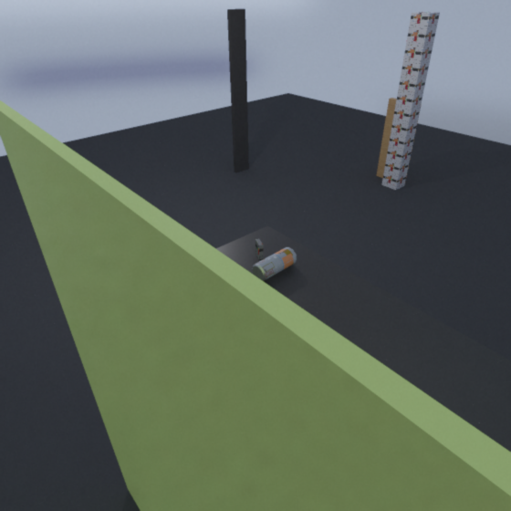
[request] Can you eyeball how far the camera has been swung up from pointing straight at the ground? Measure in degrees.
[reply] 56 degrees
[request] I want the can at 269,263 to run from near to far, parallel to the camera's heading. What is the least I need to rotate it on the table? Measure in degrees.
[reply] 48 degrees
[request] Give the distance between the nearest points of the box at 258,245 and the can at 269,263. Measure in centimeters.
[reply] 4.2 centimetres
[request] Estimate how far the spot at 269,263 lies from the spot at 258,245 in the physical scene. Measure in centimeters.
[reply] 9.9 centimetres
